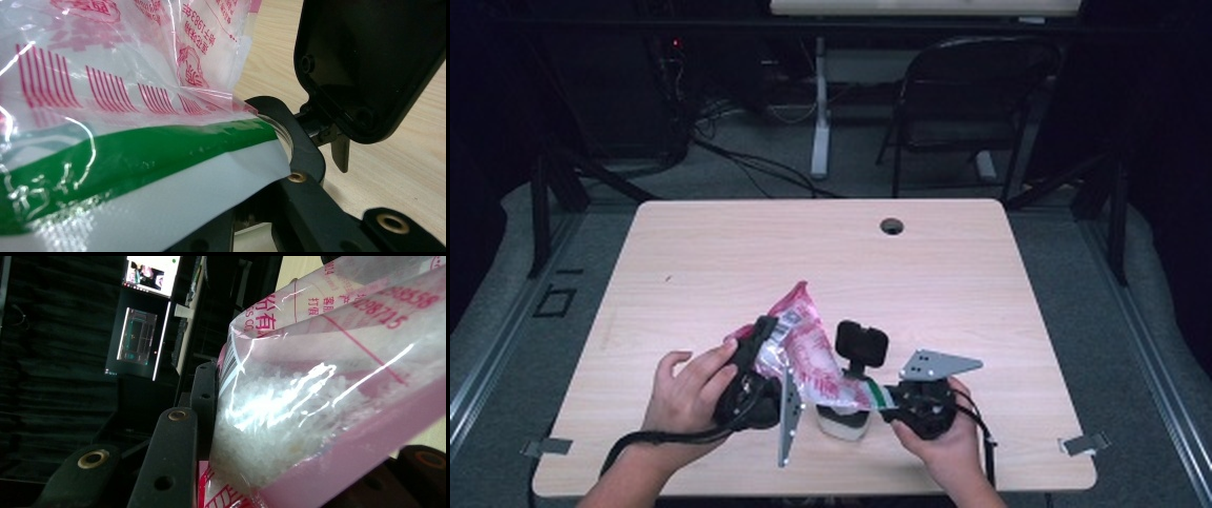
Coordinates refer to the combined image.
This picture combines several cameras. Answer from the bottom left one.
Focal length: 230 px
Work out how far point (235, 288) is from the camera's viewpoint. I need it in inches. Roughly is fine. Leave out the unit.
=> 55
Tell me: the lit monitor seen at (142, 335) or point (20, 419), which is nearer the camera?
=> lit monitor seen at (142, 335)
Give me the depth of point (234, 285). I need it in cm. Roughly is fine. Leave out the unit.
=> 132
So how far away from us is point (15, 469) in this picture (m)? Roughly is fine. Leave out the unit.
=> 2.10
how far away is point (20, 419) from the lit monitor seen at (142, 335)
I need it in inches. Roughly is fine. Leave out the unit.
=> 58
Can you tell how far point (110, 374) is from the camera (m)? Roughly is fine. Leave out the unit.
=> 1.73
